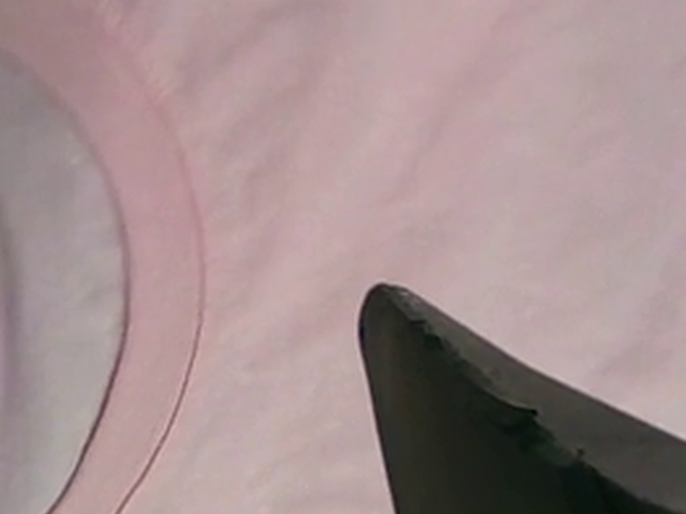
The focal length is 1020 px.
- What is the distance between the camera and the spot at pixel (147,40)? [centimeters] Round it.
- 22 centimeters
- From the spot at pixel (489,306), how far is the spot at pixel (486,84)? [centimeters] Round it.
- 7 centimeters
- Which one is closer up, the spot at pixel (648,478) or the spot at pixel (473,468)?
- the spot at pixel (648,478)
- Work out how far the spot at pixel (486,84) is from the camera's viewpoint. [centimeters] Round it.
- 27 centimeters
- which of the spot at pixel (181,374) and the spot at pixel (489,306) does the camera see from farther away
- the spot at pixel (489,306)
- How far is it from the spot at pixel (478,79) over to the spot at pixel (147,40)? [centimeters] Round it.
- 9 centimeters
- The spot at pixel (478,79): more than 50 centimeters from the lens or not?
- no
